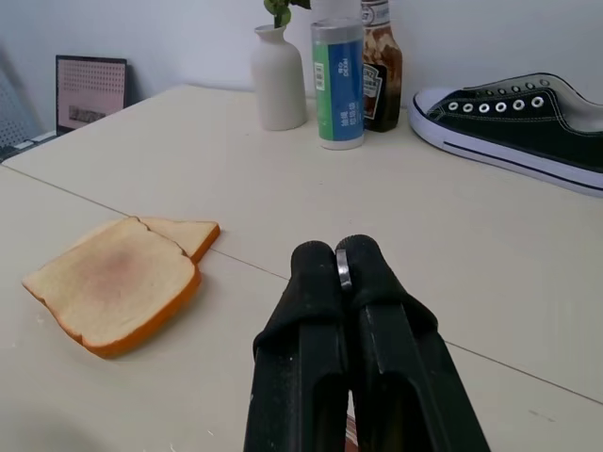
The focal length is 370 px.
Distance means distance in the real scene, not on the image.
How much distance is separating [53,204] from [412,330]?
50.3 cm

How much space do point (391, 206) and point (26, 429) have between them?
33.3cm

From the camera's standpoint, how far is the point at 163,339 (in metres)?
0.273

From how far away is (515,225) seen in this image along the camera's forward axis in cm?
33.3

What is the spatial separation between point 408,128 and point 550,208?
0.731 feet

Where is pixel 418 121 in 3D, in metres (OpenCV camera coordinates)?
(0.156, -0.135, 0.473)

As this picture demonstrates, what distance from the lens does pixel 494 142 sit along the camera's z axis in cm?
40.4

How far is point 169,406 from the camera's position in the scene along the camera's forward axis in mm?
231

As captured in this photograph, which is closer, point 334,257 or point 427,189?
point 334,257

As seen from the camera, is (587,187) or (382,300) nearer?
(382,300)

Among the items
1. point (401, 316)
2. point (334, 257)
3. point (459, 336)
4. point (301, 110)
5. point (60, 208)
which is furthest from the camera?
point (301, 110)

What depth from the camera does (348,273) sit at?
0.266ft

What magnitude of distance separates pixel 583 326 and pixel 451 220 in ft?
0.433

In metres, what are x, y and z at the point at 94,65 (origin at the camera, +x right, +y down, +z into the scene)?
(-0.511, -0.410, 0.934)

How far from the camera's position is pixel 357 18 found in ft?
1.503

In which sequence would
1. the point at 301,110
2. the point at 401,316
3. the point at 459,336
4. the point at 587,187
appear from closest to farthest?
1. the point at 401,316
2. the point at 459,336
3. the point at 587,187
4. the point at 301,110

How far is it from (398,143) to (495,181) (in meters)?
0.134

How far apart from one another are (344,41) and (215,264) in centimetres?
27.9

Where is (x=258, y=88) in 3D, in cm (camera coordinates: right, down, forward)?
(-5.4, -19.9, 53.1)

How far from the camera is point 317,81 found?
0.445 m

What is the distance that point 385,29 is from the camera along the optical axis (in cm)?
45.0

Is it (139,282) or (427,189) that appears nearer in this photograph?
(139,282)

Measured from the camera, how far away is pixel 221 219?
38.7cm
